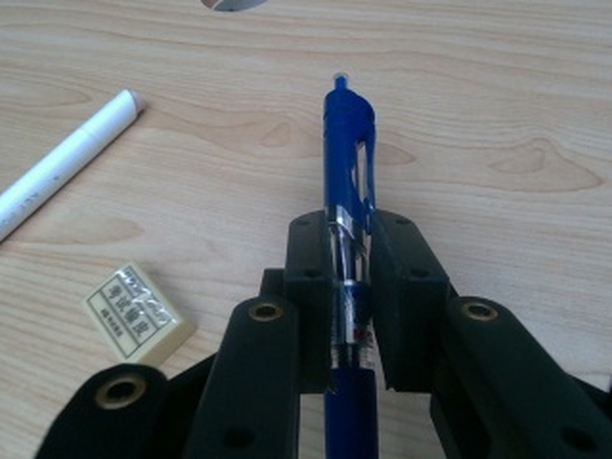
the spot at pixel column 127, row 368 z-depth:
6.3 cm.
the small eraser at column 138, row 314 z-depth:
13.2 cm.
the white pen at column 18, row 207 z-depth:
16.8 cm.
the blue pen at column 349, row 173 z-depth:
11.0 cm.
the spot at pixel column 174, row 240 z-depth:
15.9 cm.
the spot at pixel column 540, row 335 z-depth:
12.5 cm.
